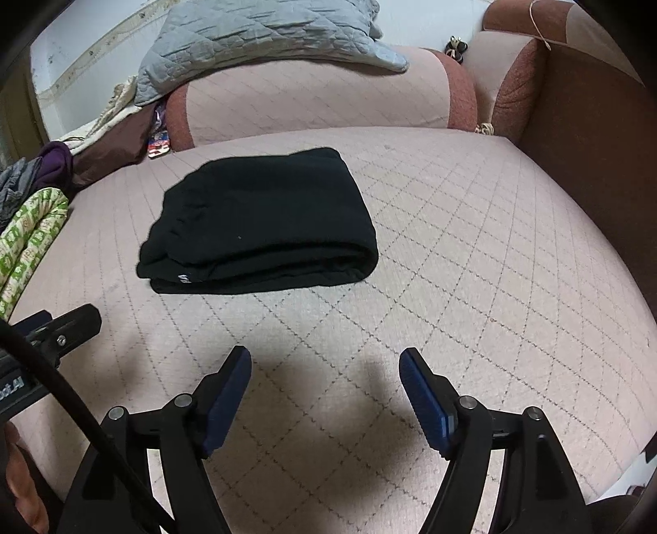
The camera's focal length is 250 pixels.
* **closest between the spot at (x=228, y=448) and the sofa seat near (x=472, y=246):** spot at (x=228, y=448)
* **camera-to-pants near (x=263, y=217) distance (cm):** 17.6
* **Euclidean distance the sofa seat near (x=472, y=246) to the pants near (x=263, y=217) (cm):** 19.1
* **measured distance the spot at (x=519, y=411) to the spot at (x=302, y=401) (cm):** 14.6
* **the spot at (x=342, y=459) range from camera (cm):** 11.6
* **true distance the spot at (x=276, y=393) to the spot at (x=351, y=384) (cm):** 4.6
